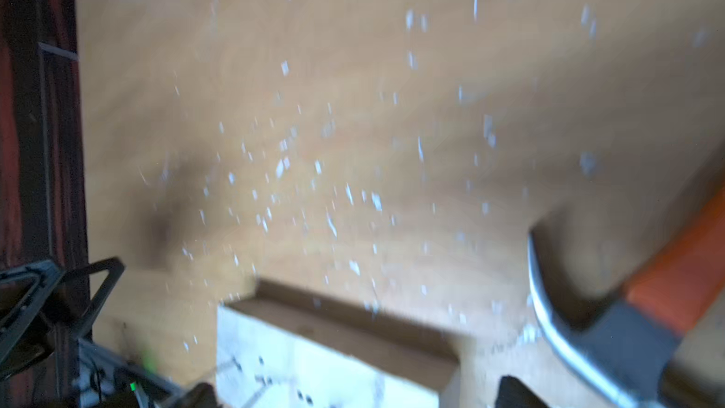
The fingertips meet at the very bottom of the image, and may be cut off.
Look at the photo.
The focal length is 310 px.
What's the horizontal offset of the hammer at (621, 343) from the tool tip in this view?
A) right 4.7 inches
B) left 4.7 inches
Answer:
A) right 4.7 inches
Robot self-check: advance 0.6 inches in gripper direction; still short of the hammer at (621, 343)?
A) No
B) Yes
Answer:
B) Yes
